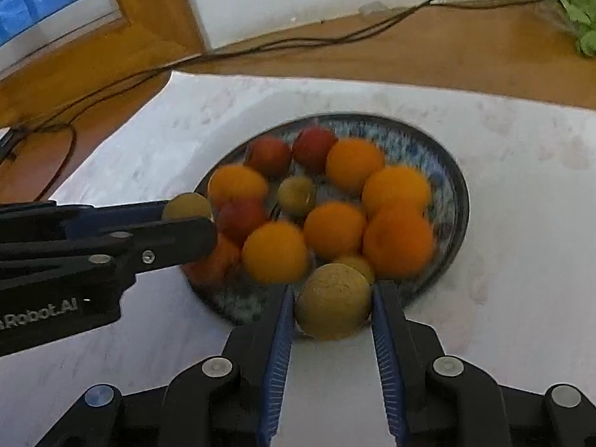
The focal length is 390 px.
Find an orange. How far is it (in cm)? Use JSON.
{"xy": [332, 231], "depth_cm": 19.9}
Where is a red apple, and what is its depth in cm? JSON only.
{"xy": [314, 142], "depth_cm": 25.2}
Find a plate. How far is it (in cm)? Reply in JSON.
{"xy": [240, 300], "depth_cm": 20.2}
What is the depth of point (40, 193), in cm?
34.9
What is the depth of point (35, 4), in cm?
60.4
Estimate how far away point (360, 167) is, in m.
0.229
